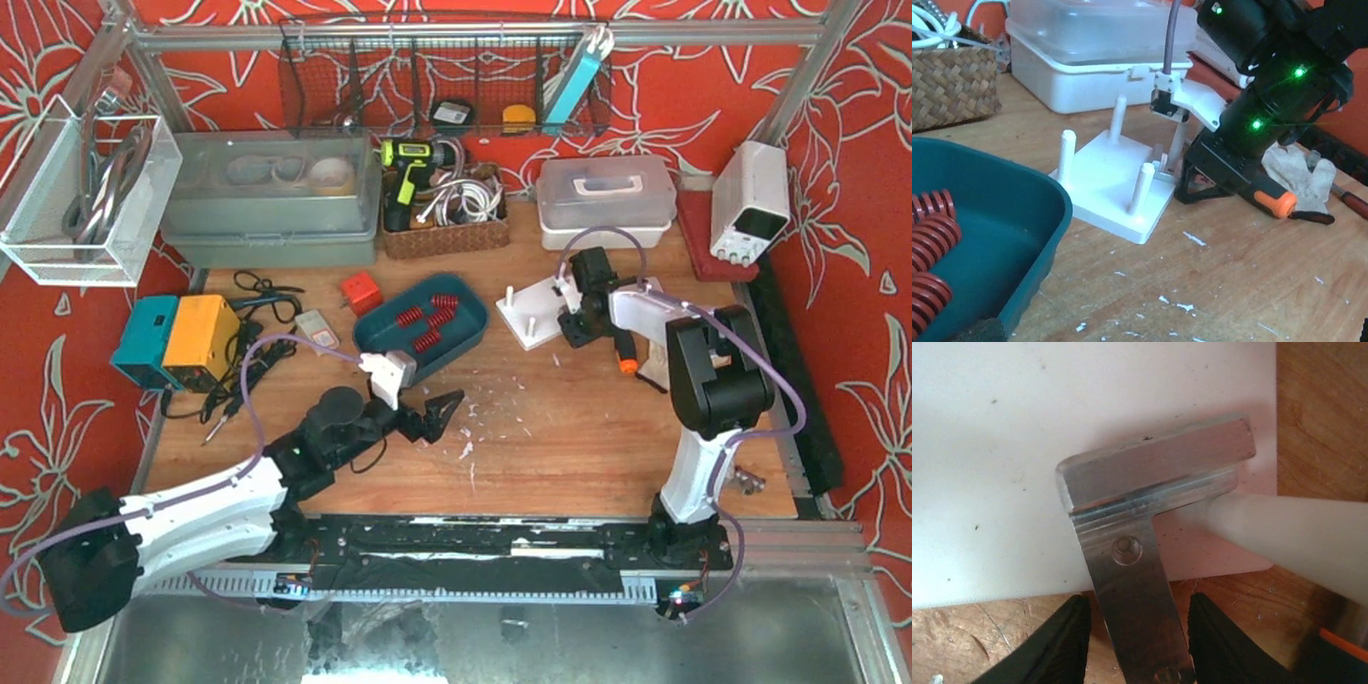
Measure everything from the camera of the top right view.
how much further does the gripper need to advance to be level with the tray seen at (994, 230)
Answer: 20.0 centimeters
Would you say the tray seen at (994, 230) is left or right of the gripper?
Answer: Left
